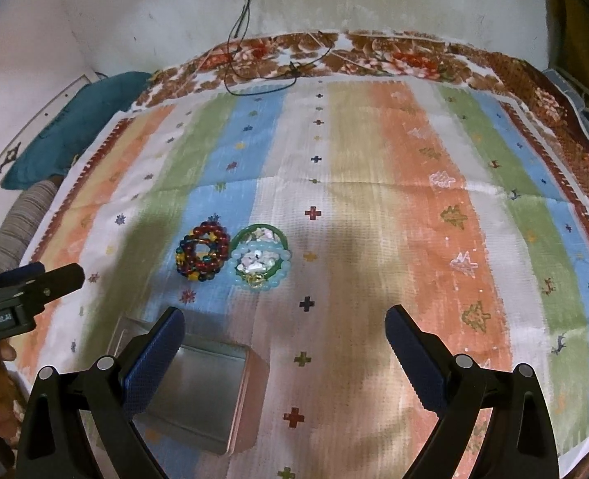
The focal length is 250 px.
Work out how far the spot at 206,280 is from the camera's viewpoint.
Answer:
About 28.7 cm
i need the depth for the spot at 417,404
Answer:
About 17.4 cm
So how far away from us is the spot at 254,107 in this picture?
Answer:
About 51.8 cm
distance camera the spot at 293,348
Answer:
About 22.9 cm
